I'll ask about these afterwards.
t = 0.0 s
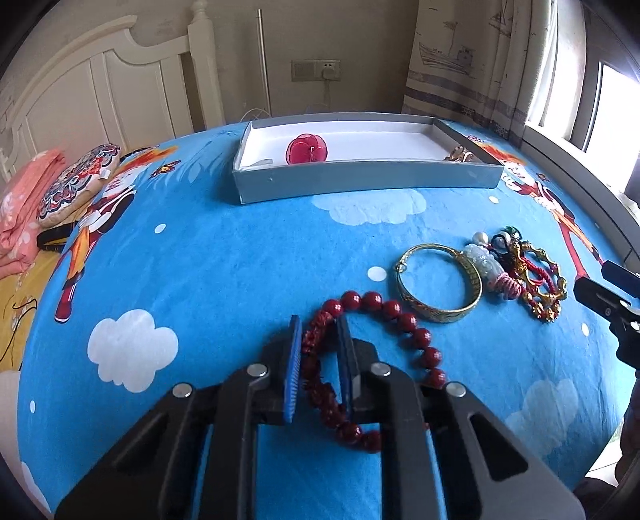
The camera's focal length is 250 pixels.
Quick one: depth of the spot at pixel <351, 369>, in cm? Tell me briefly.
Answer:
Somewhere near 7.9 cm.
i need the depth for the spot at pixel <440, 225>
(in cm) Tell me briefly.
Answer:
I'd say 18.6 cm.
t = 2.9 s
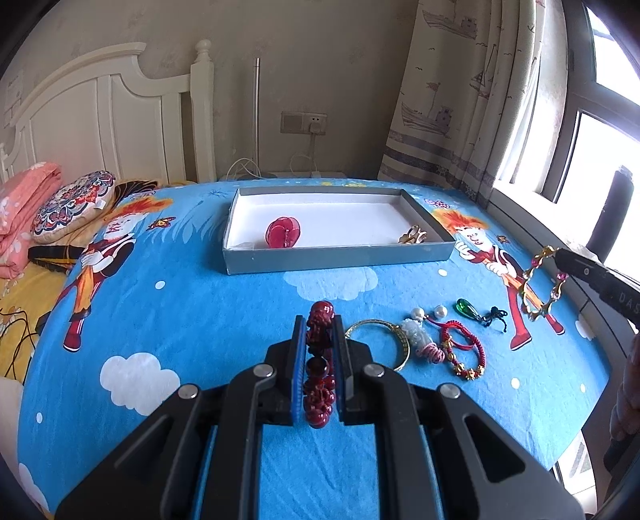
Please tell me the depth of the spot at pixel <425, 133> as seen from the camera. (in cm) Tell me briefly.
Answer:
Roughly 62.0 cm from the viewpoint.
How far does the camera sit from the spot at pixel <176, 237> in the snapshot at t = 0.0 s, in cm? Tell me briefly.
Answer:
18.4 cm, roughly.
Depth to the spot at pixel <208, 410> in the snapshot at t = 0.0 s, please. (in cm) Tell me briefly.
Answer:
Estimated at 6.4 cm.
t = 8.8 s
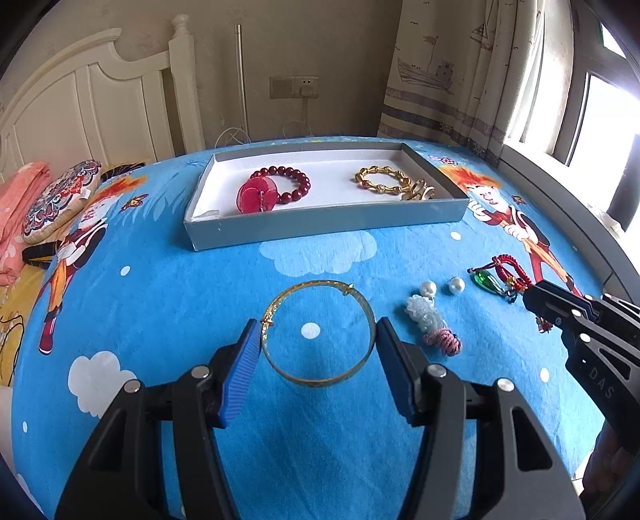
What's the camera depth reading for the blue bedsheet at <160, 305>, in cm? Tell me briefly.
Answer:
16.8 cm from the camera.
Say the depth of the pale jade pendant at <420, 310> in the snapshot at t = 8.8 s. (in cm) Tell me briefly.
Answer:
16.0 cm.
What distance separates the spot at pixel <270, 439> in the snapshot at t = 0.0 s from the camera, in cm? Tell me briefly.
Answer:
About 9.2 cm from the camera.
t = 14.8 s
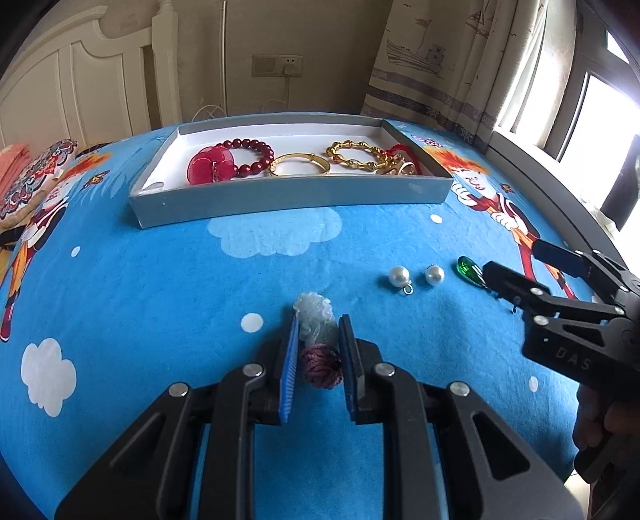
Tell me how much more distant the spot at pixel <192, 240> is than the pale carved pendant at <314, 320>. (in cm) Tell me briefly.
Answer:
by 4.6 cm
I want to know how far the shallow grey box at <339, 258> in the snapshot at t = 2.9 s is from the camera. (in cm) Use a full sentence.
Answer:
The shallow grey box at <339, 258> in the snapshot at t = 2.9 s sits about 27.2 cm away.
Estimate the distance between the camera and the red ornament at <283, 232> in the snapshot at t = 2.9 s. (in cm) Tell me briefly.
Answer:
Depth: 27.5 cm.
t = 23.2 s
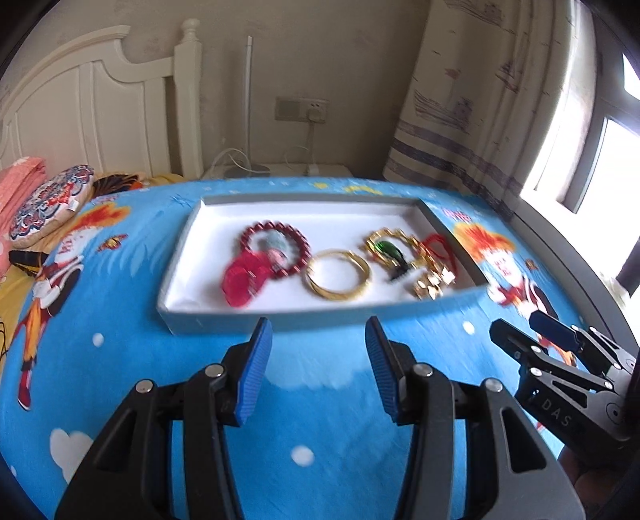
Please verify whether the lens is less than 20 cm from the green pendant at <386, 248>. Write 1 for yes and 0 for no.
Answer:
0
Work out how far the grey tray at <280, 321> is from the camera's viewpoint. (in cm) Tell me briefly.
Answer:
About 16.9 cm.
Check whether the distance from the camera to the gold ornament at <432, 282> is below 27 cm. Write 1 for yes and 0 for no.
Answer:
1
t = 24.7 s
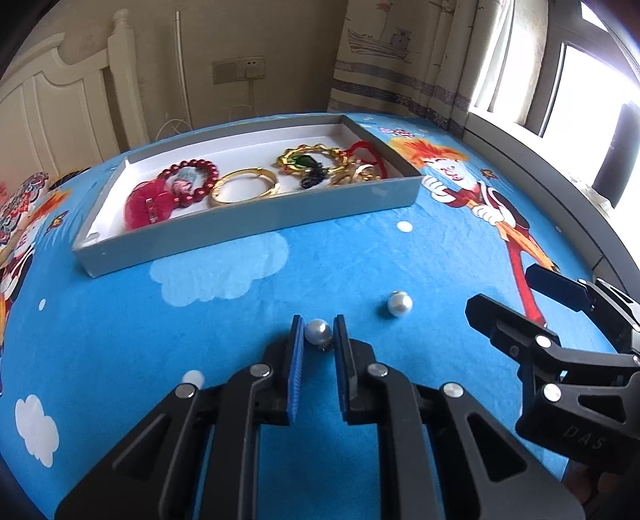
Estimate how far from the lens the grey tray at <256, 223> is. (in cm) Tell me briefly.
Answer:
Depth: 16.6 cm.
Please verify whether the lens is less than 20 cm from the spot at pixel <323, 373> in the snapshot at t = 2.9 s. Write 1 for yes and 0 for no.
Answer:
1
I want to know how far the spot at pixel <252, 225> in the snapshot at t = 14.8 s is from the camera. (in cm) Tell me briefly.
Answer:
It's about 18.1 cm away.
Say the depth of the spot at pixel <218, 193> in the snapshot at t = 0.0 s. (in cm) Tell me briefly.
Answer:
Its depth is about 22.3 cm.
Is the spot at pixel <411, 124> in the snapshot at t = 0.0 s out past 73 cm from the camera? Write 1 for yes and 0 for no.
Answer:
0
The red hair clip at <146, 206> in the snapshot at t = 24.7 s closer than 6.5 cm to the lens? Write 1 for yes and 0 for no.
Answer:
0
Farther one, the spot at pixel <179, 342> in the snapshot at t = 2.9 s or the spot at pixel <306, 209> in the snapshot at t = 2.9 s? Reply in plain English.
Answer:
the spot at pixel <306, 209> in the snapshot at t = 2.9 s
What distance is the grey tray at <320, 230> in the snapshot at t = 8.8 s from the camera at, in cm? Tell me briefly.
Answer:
Roughly 22.2 cm.
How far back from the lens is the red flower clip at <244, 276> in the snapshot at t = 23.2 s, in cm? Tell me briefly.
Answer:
The depth is 17.9 cm.
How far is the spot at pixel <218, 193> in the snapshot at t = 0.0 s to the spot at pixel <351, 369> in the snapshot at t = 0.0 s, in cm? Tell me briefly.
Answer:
Roughly 21.0 cm in a straight line.
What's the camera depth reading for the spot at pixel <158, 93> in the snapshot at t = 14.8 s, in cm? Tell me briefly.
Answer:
Looks like 54.1 cm.
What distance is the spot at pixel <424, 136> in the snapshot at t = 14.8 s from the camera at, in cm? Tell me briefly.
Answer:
Depth: 38.7 cm.
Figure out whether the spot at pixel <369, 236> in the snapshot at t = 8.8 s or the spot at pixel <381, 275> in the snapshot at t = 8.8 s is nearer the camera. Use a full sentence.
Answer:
It's the spot at pixel <381, 275> in the snapshot at t = 8.8 s.
